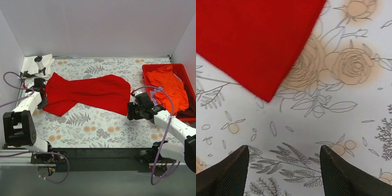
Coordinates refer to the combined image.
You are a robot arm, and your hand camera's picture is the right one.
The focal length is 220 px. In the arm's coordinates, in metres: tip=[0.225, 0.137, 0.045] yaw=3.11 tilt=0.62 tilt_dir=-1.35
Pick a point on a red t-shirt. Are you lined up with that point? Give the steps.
Red t-shirt: at (219, 30)
Spot straight below the gripper: (291, 134)
Offset right in the picture ~ -0.055 m
Offset up in the picture ~ 0.080 m
Picture right, in the arm's axes = (cos(yaw), sin(yaw)) = (cos(3.11), sin(3.11)) = (-1.000, 0.032)
Picture up, in the arm's axes = (-sin(yaw), cos(yaw)) = (-0.032, -1.000)
Move = offset right * picture right + offset up * picture up = -0.055 * (-1.000, 0.032) + 0.080 * (-0.032, -1.000) = (0.052, -0.082) m
New position = tip + move = (0.225, 0.137) + (0.052, -0.082) = (0.277, 0.055) m
Length of the move = sqrt(0.052**2 + (-0.082)**2) = 0.097 m
Lined up (within 0.02 m)? 0.097 >= 0.02, so no
